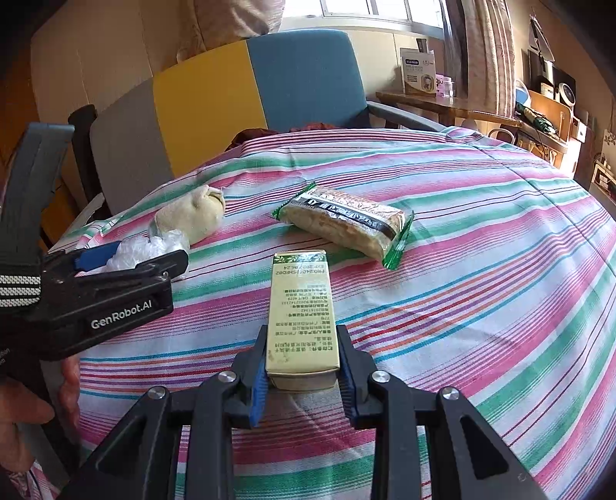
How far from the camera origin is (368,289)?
14.6 centimetres

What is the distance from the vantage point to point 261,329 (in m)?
0.112

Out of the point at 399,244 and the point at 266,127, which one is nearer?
the point at 399,244

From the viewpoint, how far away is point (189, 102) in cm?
60.1

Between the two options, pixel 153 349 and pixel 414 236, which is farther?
pixel 414 236

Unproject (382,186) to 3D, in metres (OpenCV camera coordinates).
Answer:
(0.085, -0.088, 0.231)

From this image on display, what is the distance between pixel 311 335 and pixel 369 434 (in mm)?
56

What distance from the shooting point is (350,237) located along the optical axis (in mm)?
162

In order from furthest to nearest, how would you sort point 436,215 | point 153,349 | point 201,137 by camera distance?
point 201,137, point 436,215, point 153,349

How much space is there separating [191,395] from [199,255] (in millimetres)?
149

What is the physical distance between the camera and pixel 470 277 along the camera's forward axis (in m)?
0.133

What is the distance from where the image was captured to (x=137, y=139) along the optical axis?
630 millimetres

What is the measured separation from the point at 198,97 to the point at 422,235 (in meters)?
0.843

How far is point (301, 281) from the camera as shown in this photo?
0.402 feet

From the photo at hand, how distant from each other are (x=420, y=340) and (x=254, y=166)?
0.865 feet

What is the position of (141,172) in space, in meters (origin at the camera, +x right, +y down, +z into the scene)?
(-0.622, -0.371, 0.702)

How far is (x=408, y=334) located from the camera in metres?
0.119
